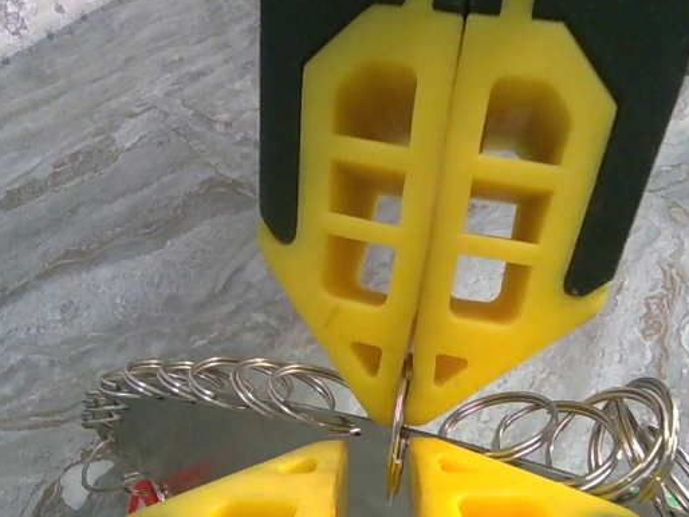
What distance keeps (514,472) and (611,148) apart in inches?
1.83

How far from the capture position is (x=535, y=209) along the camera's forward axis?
0.237 ft

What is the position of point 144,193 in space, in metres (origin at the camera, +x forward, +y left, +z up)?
(0.363, 0.136, 0.044)

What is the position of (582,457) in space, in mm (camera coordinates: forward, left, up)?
(199, -93, -78)

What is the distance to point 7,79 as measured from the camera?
0.531 metres

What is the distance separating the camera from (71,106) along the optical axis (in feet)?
1.542

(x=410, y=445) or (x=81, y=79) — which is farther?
(x=81, y=79)

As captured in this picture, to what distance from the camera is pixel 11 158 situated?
42.0cm

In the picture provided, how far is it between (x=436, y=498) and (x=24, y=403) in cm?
25.1

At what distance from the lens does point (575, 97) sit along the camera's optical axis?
6.2cm

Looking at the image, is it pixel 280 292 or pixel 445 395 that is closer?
pixel 445 395

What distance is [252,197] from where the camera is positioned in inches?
13.52

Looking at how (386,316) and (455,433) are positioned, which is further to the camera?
(455,433)

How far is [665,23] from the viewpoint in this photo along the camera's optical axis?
0.058 metres

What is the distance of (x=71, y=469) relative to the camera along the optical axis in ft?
0.742

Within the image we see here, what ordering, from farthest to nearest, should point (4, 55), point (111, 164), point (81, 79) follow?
point (4, 55), point (81, 79), point (111, 164)

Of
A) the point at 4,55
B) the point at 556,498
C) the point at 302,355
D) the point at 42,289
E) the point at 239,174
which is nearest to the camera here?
the point at 556,498

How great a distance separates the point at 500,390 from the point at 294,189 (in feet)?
0.588

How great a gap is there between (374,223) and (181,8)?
2.083ft

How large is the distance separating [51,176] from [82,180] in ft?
0.096

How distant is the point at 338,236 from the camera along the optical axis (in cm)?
7.6

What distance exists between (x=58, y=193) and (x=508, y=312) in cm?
37.9

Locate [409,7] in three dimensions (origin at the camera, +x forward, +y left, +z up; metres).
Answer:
(0.063, -0.008, 0.030)
